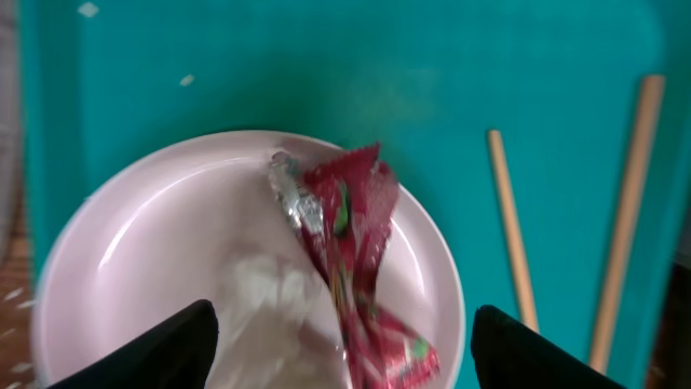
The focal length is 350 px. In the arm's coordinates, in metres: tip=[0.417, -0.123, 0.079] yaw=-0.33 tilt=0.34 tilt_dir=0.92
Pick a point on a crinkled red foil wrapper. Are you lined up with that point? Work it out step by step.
Crinkled red foil wrapper: pixel (392, 357)
Spot straight below the gripper: (327, 241)
Gap right in the picture ≈ 0.026 m
Gap up in the picture ≈ -0.043 m
Picture right, in the arm's axes = (cos(yaw), sin(yaw)) = (cos(-0.33), sin(-0.33)) = (0.946, -0.324)
Picture up, in the arm's axes = (-sin(yaw), cos(yaw)) = (0.324, 0.946)
Move = gap right × picture right + gap up × picture up = 0.026 × (0.946, -0.324) + (-0.043) × (0.324, 0.946) = (0.011, -0.049) m
Target = tip + move = (0.417, -0.123) + (0.011, -0.049) = (0.428, -0.172) m
Distance to move = √(0.011² + (-0.049)²) = 0.050 m
Lined up (within 0.02 m)? 0.050 ≥ 0.02, so no
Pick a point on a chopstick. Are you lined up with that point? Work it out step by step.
Chopstick: pixel (510, 216)
Spot straight below the gripper: (327, 241)
Gap right in the picture ≈ 0.095 m
Gap up in the picture ≈ 0.012 m
Picture right, in the arm's axes = (cos(yaw), sin(yaw)) = (cos(-0.33), sin(-0.33)) = (0.946, -0.324)
Picture up, in the arm's axes = (-sin(yaw), cos(yaw)) = (0.324, 0.946)
Move = gap right × picture right + gap up × picture up = 0.095 × (0.946, -0.324) + 0.012 × (0.324, 0.946) = (0.094, -0.019) m
Target = tip + move = (0.417, -0.123) + (0.094, -0.019) = (0.511, -0.142) m
Distance to move = √(0.094² + (-0.019)²) = 0.096 m
Lined up (within 0.02 m)? 0.096 ≥ 0.02, so no
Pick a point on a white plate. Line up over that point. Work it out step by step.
White plate: pixel (147, 239)
Spot straight below the gripper: (327, 241)
Gap right in the picture ≈ -0.084 m
Gap up in the picture ≈ 0.004 m
Picture right, in the arm's axes = (cos(yaw), sin(yaw)) = (cos(-0.33), sin(-0.33)) = (0.946, -0.324)
Picture up, in the arm's axes = (-sin(yaw), cos(yaw)) = (0.324, 0.946)
Move = gap right × picture right + gap up × picture up = -0.084 × (0.946, -0.324) + 0.004 × (0.324, 0.946) = (-0.078, 0.031) m
Target = tip + move = (0.417, -0.123) + (-0.078, 0.031) = (0.339, -0.092) m
Distance to move = √((-0.078)² + 0.031²) = 0.084 m
Lined up to begin with (within 0.02 m)? 0.084 ≥ 0.02, so no
